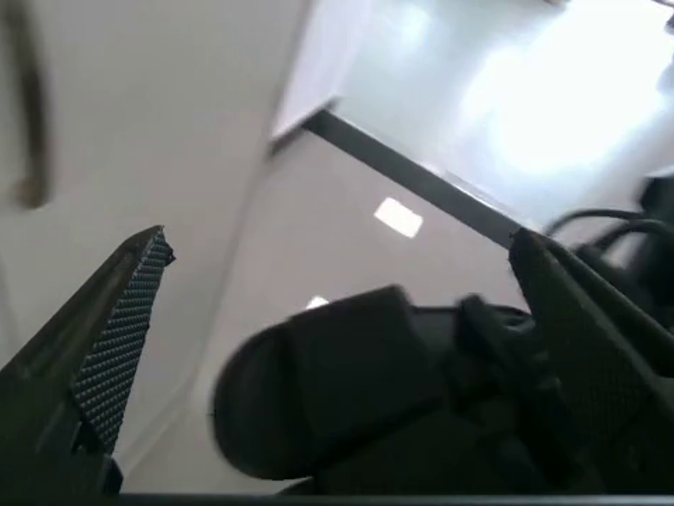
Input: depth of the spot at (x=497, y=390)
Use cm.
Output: Around 25.7 cm.
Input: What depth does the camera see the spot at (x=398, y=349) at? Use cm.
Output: Around 25.9 cm.
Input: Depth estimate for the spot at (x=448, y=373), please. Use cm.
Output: Around 26.1 cm.
